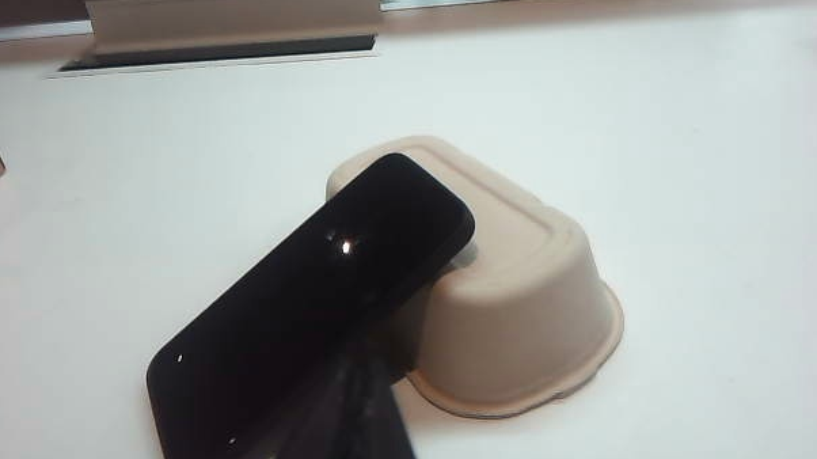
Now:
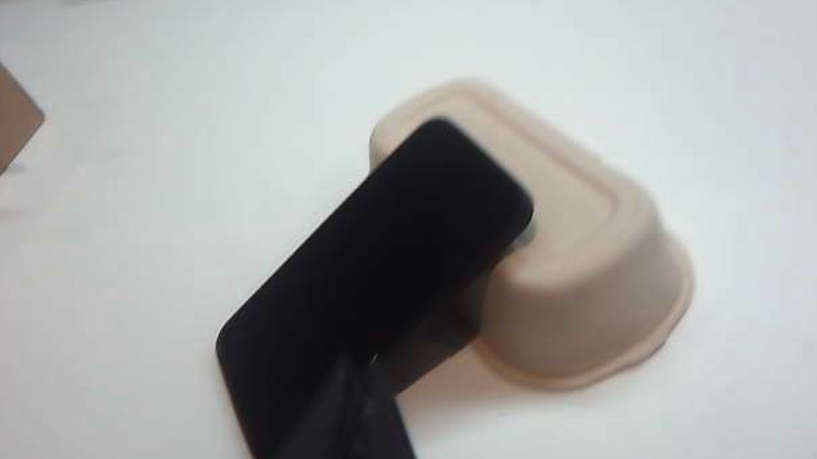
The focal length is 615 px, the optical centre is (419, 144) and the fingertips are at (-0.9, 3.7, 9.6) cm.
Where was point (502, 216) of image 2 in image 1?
[447, 228]
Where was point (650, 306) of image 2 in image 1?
[581, 336]
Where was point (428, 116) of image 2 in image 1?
[384, 154]
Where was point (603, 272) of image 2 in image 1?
[537, 288]
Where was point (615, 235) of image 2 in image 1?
[549, 257]
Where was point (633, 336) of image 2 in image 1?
[564, 365]
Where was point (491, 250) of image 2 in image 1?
[435, 261]
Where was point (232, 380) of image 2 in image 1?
[161, 409]
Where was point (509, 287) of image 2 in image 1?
[447, 301]
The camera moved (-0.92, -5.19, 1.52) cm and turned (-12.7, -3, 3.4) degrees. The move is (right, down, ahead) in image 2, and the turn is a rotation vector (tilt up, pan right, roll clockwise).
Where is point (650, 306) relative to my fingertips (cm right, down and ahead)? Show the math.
Same point in image 1: (581, 336)
Lens distortion: small
Without the rotation = (581, 336) rotated by (12.7, 3, -3.4) degrees = (615, 185)
Shift in y = 185 - 306 = -121 px
Pixels from centre = 185 - 144 = 41 px
Depth = (focal length · move down - pixels from centre · move ahead) / shift = (615 · (-5.19) - 41 · 1.52) / (-121) = (-3191.85 - 62.32) / (-121) = -3254.17 / (-121) = 26.9 cm
Right of the camera = (x - centre x) · depth / focal length = (650 - 419) · 26.9 / 615 = 10.1 cm
Down from the camera = (y - centre y) · depth / focal length = (306 - 144) · 26.9 / 615 = 7.1 cm
From the fingertips = (right, down, depth) - fingertips = (10.1, 7.1, 26.9) - (-0.9, 3.7, 9.6) = (11.0, 3.4, 17.3) cm
Between the fingers? no
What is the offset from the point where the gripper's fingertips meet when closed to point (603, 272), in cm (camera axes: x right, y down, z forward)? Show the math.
Same point in image 1: (537, 288)
Lens distortion: small
Without the rotation = (537, 288) rotated by (12.7, 3, -3.4) degrees = (572, 142)
Shift in y = 142 - 272 = -130 px
Pixels from centre = 142 - 144 = -2 px
Depth = (focal length · move down - pixels from centre · move ahead) / shift = (615 · (-5.19) - (-2) · 1.52) / (-130) = (-3191.85 - (-3.04)) / (-130) = -3188.81 / (-130) = 24.5 cm
Right of the camera = (x - centre x) · depth / focal length = (603 - 419) · 24.5 / 615 = 7.3 cm
Down from the camera = (y - centre y) · depth / focal length = (272 - 144) · 24.5 / 615 = 5.1 cm
From the fingertips = (right, down, depth) - fingertips = (7.3, 5.1, 24.5) - (-0.9, 3.7, 9.6) = (8.2, 1.4, 14.9) cm
Between the fingers? no
